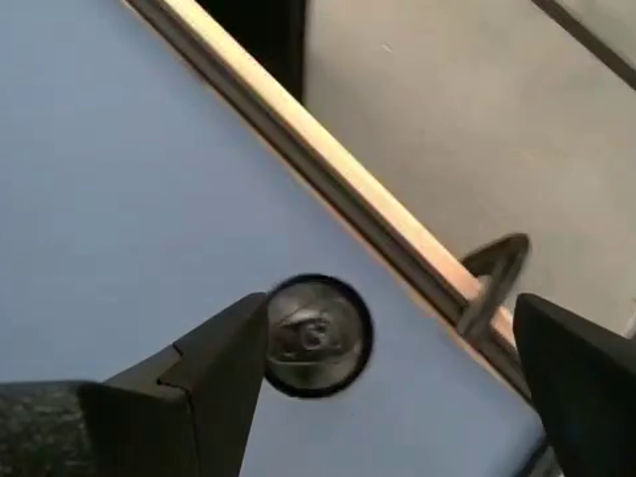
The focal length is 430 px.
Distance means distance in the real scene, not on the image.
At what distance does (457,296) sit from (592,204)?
47.63 inches

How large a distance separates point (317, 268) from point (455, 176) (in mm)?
1030

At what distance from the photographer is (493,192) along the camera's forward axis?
1.26 metres

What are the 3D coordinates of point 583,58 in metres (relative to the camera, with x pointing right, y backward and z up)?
(0.918, -1.398, 0.622)

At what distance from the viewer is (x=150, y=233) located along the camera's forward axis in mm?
352

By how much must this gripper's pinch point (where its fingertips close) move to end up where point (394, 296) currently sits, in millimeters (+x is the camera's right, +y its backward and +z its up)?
(42, -240, -28)

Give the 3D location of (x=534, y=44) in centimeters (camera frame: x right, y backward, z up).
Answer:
(74.2, -140.2, 66.5)

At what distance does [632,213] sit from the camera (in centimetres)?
126.9

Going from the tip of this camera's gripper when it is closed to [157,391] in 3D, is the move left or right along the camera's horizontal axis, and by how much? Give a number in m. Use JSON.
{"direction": "left", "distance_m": 0.042}

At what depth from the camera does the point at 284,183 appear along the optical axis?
1.203 feet

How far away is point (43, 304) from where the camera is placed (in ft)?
1.10

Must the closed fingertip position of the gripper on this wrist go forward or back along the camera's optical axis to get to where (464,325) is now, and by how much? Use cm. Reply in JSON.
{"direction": "forward", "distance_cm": 21.9}

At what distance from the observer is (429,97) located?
132.9 centimetres

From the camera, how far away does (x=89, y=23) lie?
0.39 metres

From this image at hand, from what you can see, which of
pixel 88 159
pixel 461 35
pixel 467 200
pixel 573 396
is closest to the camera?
pixel 573 396

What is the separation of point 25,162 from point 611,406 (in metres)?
0.41

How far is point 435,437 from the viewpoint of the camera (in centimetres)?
32.3

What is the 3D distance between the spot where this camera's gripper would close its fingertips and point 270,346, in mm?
92

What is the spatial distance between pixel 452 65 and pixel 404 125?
11.05 inches

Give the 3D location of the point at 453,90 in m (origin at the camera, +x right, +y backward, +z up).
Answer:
(0.436, -1.340, 0.473)

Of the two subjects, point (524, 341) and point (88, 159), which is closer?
point (524, 341)

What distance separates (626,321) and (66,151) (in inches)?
55.88

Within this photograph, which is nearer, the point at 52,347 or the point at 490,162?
the point at 52,347

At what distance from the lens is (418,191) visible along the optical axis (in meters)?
1.25

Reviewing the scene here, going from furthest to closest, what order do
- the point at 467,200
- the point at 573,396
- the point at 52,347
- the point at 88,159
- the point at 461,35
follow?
the point at 461,35, the point at 467,200, the point at 88,159, the point at 52,347, the point at 573,396

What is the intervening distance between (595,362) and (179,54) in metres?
0.41

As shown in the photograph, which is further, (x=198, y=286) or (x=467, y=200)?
(x=467, y=200)
